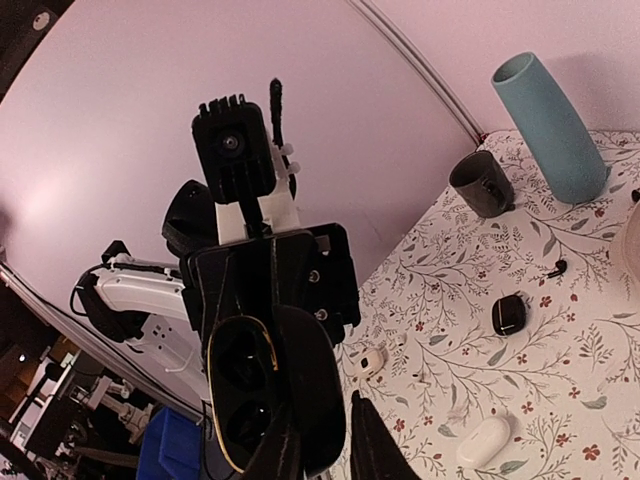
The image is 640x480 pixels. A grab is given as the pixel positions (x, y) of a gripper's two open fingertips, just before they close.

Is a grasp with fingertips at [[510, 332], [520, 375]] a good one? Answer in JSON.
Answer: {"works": false, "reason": "finger_hits_object"}

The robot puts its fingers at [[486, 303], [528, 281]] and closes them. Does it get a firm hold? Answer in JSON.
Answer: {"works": false, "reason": "misses"}

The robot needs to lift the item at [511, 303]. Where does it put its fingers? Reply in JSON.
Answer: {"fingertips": [[488, 326], [534, 308]]}

